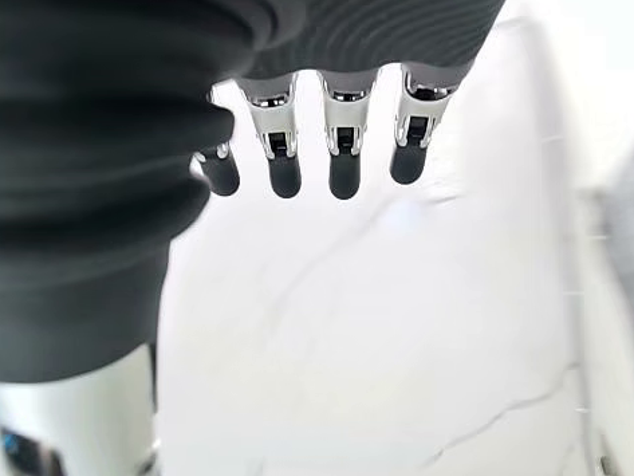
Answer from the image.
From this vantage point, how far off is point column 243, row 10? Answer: 6.4 centimeters
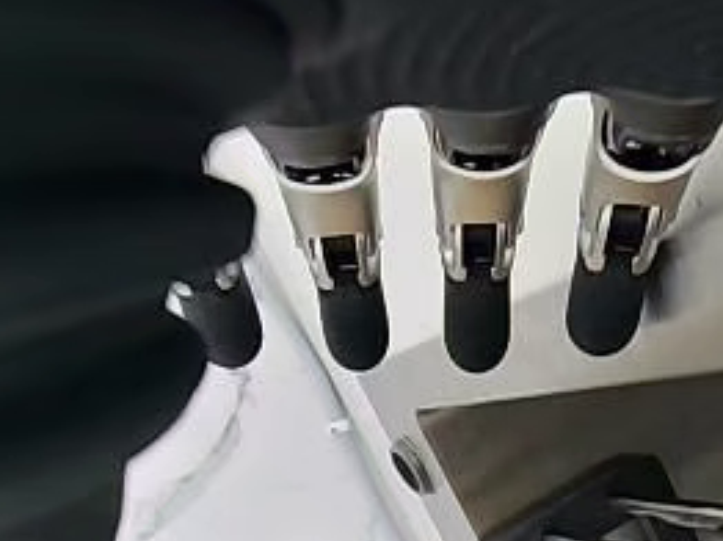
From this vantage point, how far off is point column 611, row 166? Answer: 13.8 centimeters
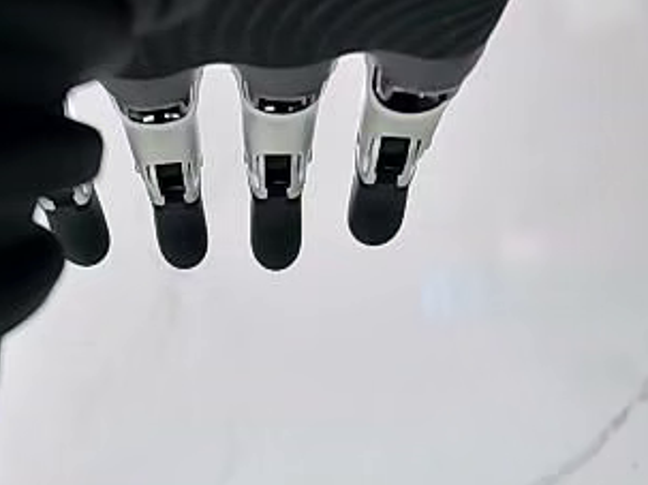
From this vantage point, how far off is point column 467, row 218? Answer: 68.1 centimeters
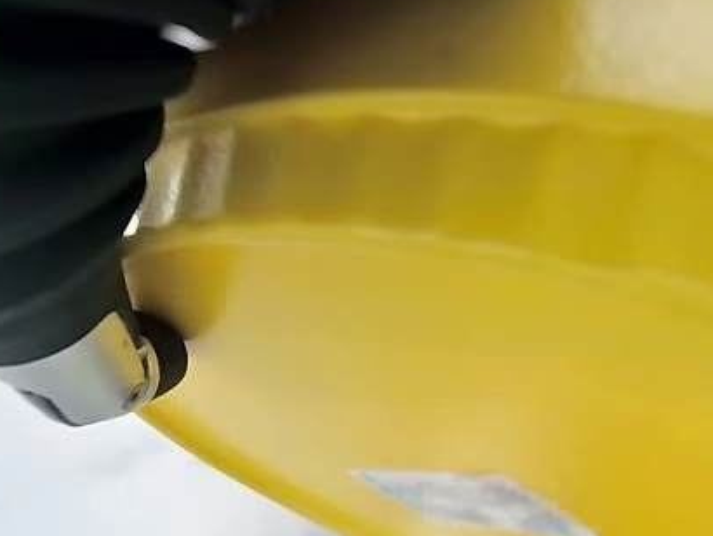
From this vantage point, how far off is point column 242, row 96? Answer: 7.6 centimeters
